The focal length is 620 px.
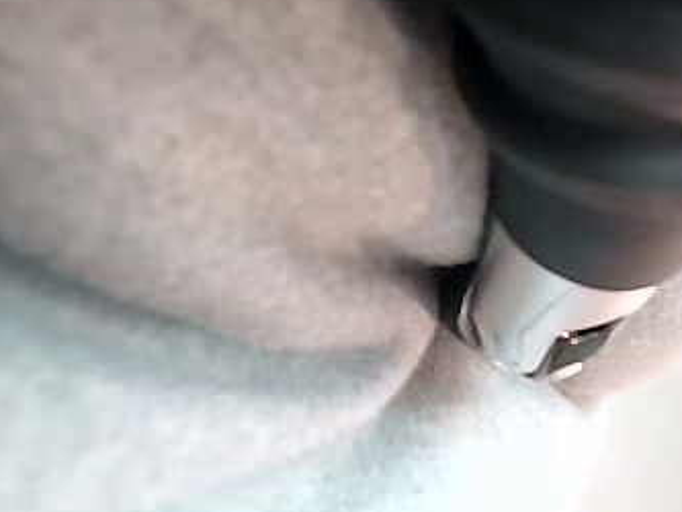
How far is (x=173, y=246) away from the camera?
0.069 m

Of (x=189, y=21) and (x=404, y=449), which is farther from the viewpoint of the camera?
(x=404, y=449)

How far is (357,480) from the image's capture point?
0.298 feet

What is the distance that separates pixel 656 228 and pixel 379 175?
3.5 cm

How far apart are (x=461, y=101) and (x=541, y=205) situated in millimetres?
17

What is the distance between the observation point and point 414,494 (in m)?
0.096

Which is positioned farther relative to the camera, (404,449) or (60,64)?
(404,449)

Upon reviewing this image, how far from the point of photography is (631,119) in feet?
0.201

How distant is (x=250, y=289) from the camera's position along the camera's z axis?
0.079 metres

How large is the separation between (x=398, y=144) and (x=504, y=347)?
36mm

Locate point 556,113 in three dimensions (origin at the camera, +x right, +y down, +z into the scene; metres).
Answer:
(0.023, -0.016, 0.064)

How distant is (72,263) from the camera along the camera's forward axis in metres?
0.065

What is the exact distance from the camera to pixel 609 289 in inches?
3.06

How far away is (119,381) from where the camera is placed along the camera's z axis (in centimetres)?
6.7

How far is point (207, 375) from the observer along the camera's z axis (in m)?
0.079

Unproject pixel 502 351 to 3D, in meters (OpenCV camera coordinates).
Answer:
(0.025, 0.014, 0.093)

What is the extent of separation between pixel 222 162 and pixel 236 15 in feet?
0.047

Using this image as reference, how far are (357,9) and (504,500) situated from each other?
0.081m

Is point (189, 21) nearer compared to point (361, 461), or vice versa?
point (189, 21)

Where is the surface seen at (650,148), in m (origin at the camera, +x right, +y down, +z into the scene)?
(0.032, -0.011, 0.061)
